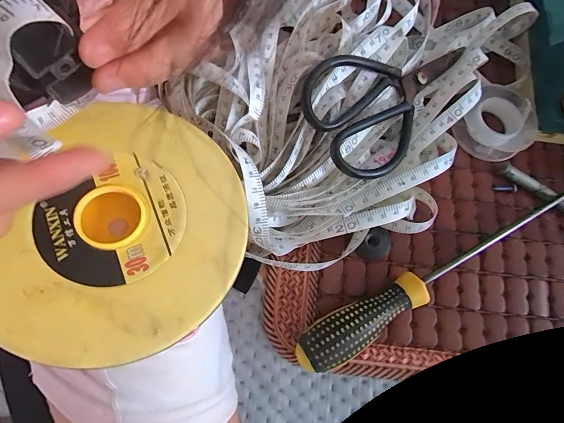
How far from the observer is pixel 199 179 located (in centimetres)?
20.8

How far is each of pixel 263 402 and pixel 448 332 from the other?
144 mm

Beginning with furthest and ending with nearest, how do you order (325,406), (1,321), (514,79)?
1. (514,79)
2. (325,406)
3. (1,321)

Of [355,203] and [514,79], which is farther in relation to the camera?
[514,79]

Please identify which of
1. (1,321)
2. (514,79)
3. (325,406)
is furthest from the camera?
(514,79)

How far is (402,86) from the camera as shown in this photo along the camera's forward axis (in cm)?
28.6

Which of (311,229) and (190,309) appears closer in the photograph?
(190,309)

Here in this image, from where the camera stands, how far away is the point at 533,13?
32.1 cm

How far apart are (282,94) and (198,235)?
133 millimetres

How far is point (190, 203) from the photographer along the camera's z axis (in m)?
0.201

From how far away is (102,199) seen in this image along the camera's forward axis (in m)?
0.205

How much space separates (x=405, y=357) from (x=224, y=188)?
0.584ft

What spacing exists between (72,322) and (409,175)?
238 millimetres

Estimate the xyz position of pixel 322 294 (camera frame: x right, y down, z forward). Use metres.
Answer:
(0.031, 0.064, 0.264)

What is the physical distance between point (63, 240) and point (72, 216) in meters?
0.013

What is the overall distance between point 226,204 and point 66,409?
14.9 centimetres

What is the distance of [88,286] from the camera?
17.5cm

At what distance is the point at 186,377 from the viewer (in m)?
0.196

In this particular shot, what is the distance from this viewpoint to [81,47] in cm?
10.7

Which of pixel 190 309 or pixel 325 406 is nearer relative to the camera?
pixel 190 309

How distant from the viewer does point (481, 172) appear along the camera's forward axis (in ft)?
0.985

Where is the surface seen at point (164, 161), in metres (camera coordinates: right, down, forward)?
(-0.071, -0.030, 0.207)

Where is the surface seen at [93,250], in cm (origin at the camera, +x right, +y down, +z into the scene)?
(-10.0, 2.1, 18.2)
